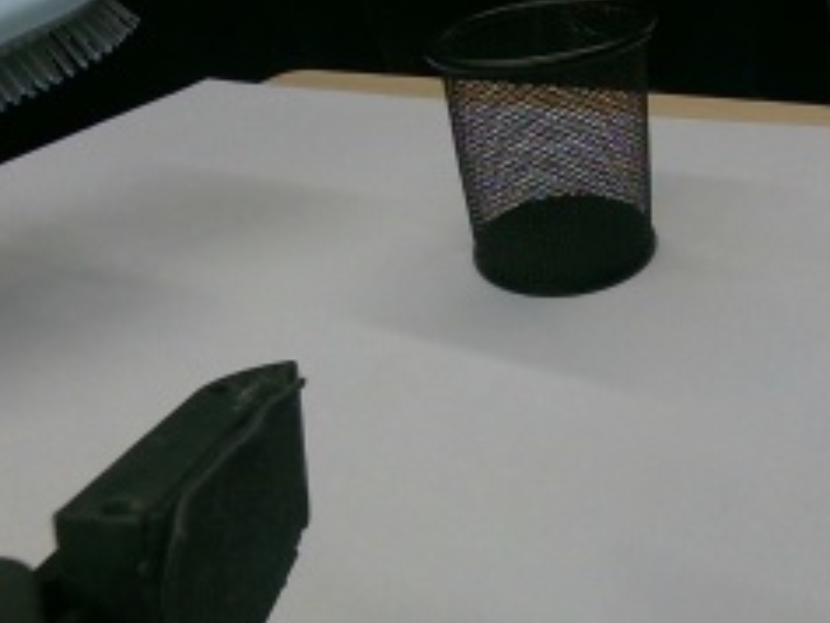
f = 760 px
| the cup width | 7.4 centimetres |
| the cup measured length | 12.7 centimetres |
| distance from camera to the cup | 25.9 centimetres |
